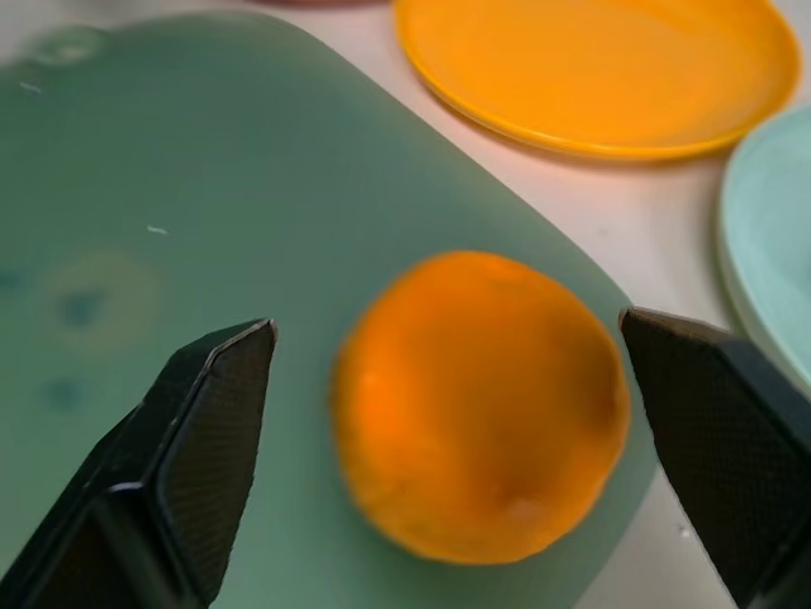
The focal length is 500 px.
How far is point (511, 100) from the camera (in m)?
0.244
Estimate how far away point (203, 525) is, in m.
0.066
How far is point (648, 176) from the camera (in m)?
0.218
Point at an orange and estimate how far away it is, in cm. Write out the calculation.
Position in the image: (480, 404)
Edge pixels: (345, 344), (606, 481)
Apparent size = √((606 - 345)² + (481 - 344)²) = 295 px
Actual size ≈ 6.4 cm
Depth = focal length · actual size / apparent size = 500 · 6.4 / 295 = 10.8 cm
